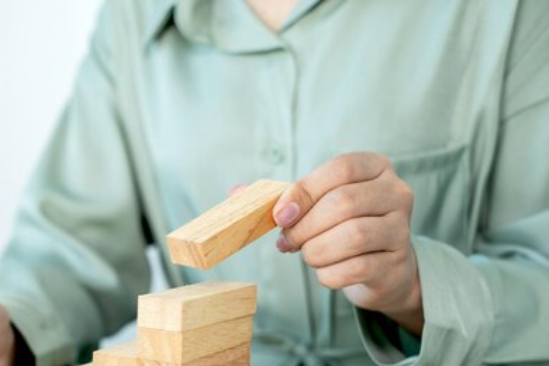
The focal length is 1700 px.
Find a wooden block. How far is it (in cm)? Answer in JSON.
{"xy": [225, 227], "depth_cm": 89.0}
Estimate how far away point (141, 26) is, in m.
1.310
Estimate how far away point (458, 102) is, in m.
1.194
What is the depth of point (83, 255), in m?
1.286
